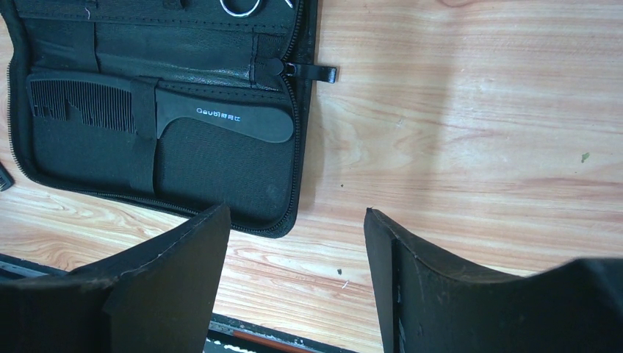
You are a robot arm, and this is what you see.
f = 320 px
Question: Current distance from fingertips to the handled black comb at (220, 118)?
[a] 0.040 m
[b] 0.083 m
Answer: b

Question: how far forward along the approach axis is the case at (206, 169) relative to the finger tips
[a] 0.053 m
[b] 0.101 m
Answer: a

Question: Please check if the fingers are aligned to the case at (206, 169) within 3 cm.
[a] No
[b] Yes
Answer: a

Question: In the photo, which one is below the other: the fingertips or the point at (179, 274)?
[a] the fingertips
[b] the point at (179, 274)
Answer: b

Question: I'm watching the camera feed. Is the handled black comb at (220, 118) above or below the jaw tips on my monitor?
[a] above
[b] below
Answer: a

